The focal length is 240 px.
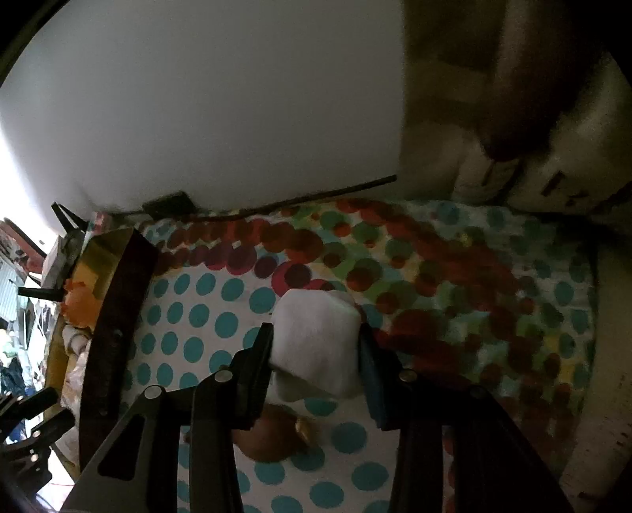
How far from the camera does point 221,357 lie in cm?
18.5

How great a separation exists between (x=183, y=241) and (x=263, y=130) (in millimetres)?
165

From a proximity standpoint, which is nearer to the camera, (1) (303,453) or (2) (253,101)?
(1) (303,453)

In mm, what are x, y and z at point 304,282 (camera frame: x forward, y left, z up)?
(203, 9, -12)

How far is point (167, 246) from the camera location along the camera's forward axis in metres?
0.27

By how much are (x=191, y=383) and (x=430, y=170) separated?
0.924 ft

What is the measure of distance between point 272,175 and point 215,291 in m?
0.13

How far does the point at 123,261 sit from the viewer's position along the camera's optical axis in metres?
0.21

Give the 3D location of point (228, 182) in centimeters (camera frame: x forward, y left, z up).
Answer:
(25.5, 10.0, 9.8)

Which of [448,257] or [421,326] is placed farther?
[448,257]

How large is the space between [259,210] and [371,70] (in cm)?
17.9

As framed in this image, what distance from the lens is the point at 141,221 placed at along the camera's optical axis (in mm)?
325

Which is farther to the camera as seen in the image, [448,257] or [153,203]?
[153,203]

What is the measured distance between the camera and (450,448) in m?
0.11

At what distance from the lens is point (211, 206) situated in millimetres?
293

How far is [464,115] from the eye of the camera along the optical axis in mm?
131

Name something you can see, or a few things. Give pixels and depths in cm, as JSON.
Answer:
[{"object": "polka-dot tablecloth", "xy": [205, 312], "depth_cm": 21.0}, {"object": "white rolled cloth", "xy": [316, 342], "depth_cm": 10.3}]

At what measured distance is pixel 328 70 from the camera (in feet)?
0.45
